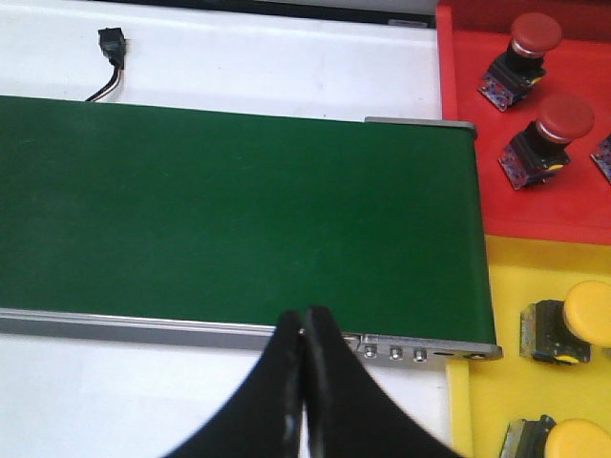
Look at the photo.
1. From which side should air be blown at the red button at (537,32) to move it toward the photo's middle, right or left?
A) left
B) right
B) right
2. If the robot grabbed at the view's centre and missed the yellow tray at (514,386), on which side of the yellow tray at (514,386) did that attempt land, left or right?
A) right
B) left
B) left
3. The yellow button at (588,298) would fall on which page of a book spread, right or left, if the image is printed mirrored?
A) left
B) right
A) left
